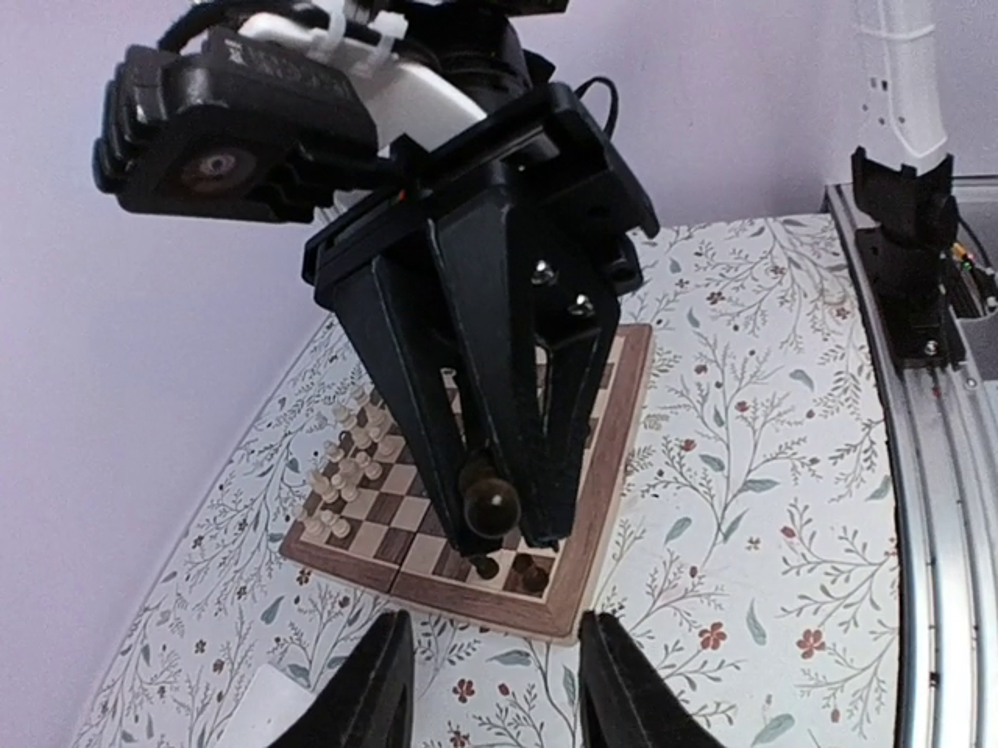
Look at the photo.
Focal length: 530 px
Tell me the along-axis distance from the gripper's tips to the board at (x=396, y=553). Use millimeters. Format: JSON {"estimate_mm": 229}
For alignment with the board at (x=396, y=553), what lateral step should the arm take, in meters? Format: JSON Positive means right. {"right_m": -0.077}
